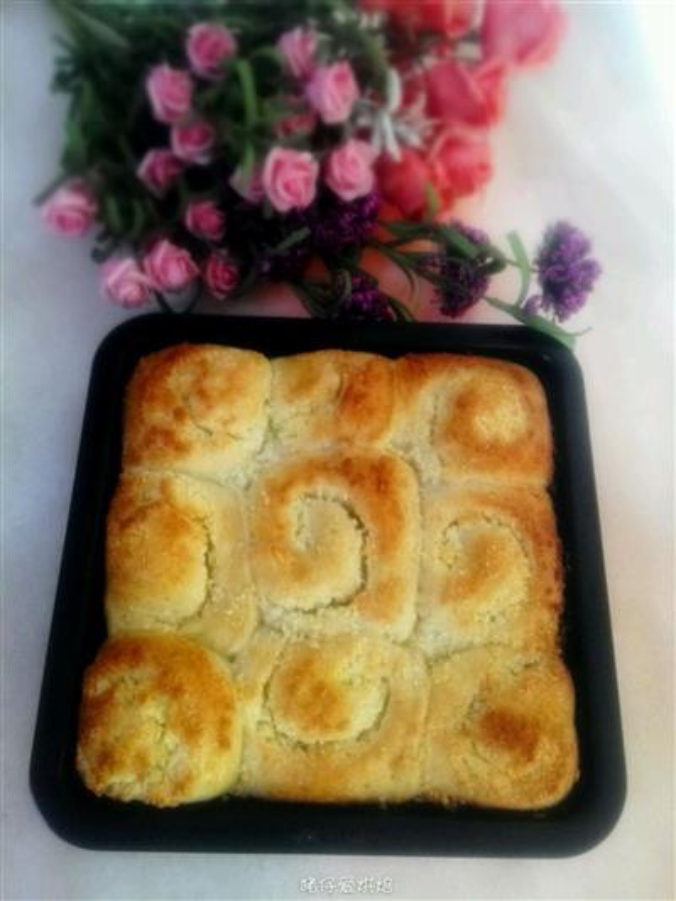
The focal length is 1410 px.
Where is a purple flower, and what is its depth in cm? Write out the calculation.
Location: (565, 271)
Opposite edges: (560, 322), (568, 223)
Apparent size = √((568 - 560)² + (322 - 223)²) = 99 px
Actual size ≈ 4.4 cm
Depth = focal length · actual size / apparent size = 1410 · 4.4 / 99 = 62.7 cm
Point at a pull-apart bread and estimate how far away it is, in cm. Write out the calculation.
Location: (332, 585)
Opposite edges: (109, 589), (561, 582)
Apparent size = √((561 - 109)² + (589 - 582)²) = 452 px
Actual size ≈ 18.5 cm
Depth = focal length · actual size / apparent size = 1410 · 18.5 / 452 = 57.7 cm
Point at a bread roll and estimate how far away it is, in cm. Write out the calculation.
Location: (179, 560)
Opposite edges: (137, 472), (225, 653)
Apparent size = √((225 - 137)² + (653 - 472)²) = 201 px
Actual size ≈ 8.3 cm
Depth = focal length · actual size / apparent size = 1410 · 8.3 / 201 = 58.2 cm
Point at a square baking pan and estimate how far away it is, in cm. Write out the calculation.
Location: (355, 817)
Opposite edges: (56, 604), (609, 649)
Apparent size = √((609 - 56)² + (649 - 604)²) = 555 px
Actual size ≈ 22.4 cm
Depth = focal length · actual size / apparent size = 1410 · 22.4 / 555 = 56.9 cm
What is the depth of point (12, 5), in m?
0.556
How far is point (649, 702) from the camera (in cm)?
60.4
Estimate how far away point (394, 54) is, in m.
0.505
